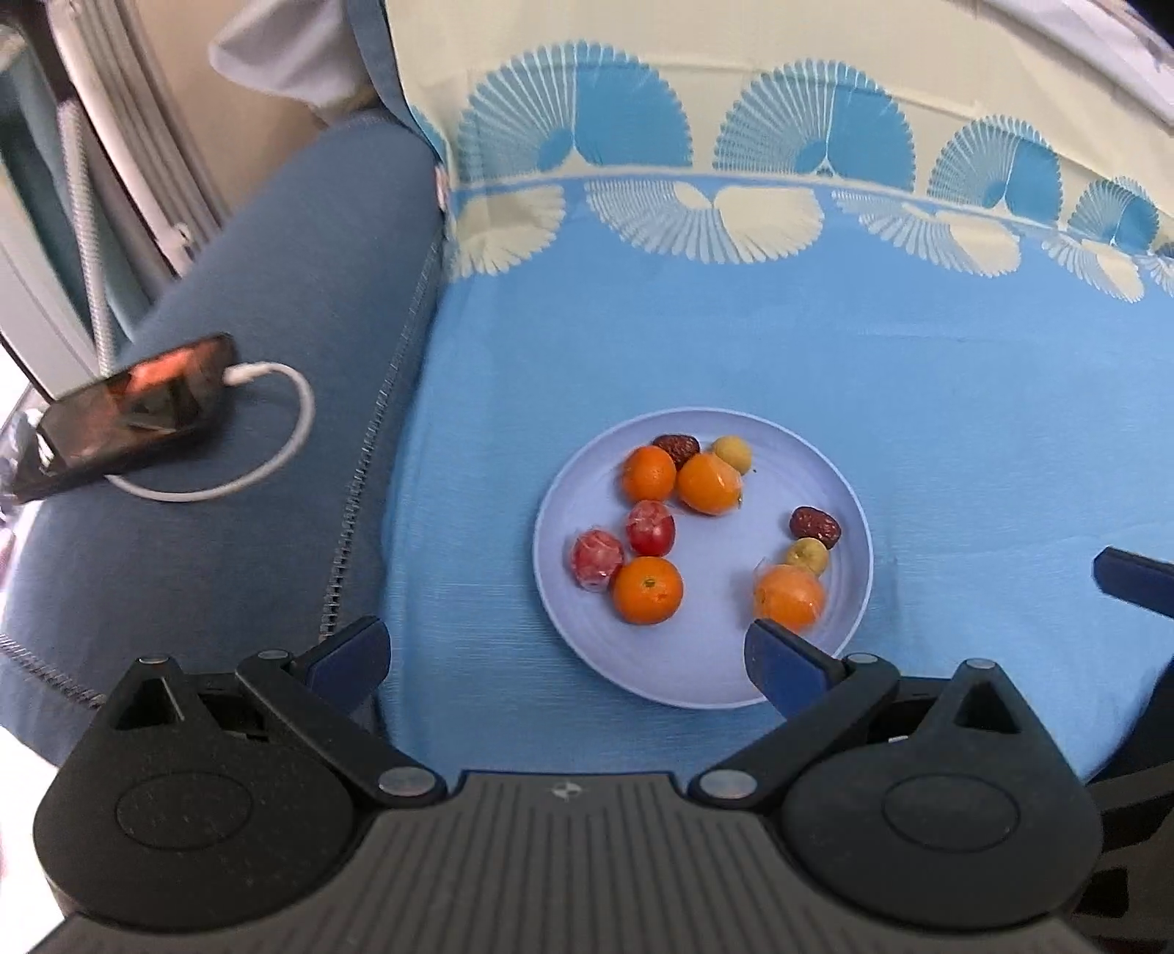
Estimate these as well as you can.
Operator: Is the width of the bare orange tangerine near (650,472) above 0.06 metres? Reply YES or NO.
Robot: NO
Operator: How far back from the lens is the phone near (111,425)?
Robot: 0.210 metres
